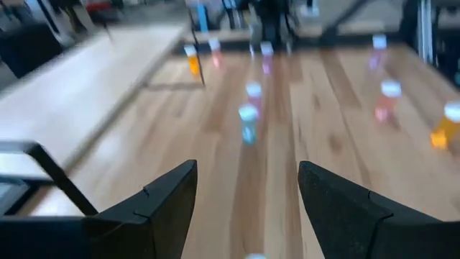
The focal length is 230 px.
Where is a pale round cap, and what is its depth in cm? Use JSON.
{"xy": [390, 85], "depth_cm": 38.2}
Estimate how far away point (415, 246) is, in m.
0.049
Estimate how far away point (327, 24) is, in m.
0.648
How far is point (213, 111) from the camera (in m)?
0.490
